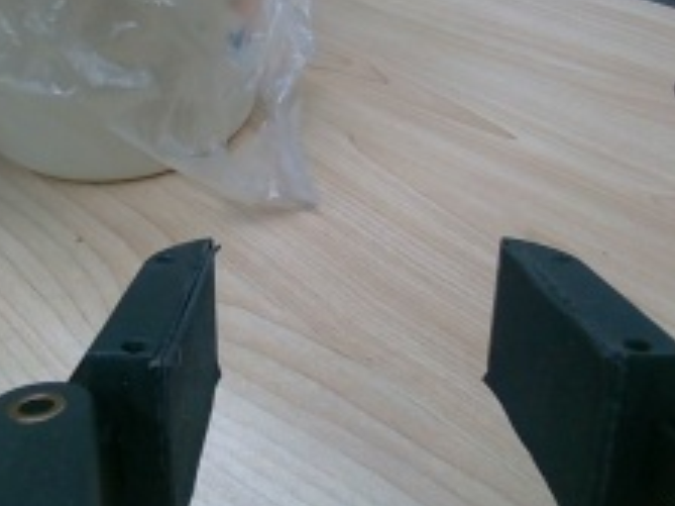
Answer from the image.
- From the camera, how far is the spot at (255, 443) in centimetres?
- Around 19.0 centimetres
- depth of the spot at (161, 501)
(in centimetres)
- Around 7.3 centimetres
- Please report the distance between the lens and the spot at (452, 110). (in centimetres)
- Around 31.6 centimetres
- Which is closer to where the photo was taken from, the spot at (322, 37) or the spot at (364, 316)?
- The spot at (364, 316)
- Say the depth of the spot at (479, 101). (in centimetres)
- Around 32.2 centimetres
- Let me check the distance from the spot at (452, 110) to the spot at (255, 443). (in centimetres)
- Around 19.3 centimetres
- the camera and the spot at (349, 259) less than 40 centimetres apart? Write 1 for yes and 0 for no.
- 1
